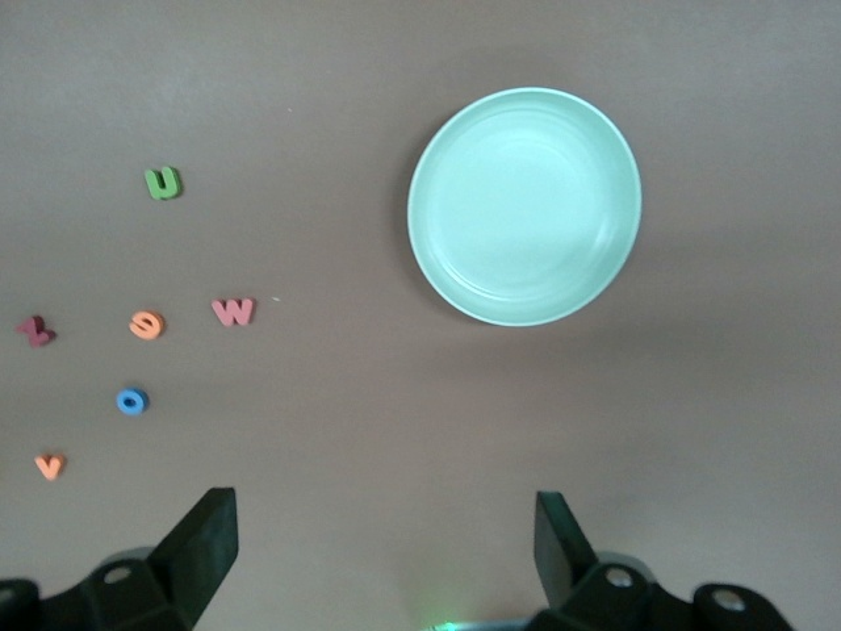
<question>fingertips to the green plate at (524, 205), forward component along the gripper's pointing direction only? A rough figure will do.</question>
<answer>approximately 30 cm</answer>
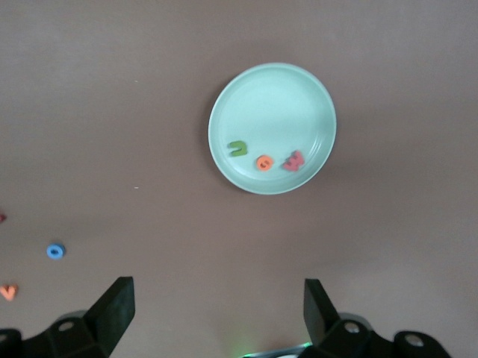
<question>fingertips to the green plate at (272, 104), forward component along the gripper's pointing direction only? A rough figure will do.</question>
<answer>approximately 30 cm</answer>
